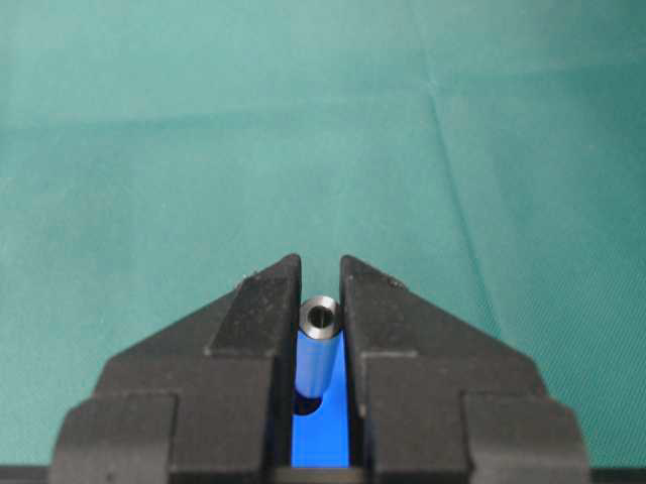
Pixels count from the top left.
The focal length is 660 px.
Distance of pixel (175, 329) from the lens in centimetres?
The camera is 10.6 cm from pixel (175, 329).

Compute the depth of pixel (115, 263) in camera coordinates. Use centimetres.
Approximately 28.7 cm.

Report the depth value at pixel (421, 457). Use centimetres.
Pixel (421, 457) sits about 7.7 cm away.

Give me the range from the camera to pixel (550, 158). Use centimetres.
31.3 cm.

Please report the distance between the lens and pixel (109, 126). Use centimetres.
Roughly 32.4 cm.

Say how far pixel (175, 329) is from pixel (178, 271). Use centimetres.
I get 18.3 cm.

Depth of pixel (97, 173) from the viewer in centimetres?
Around 31.0 cm.

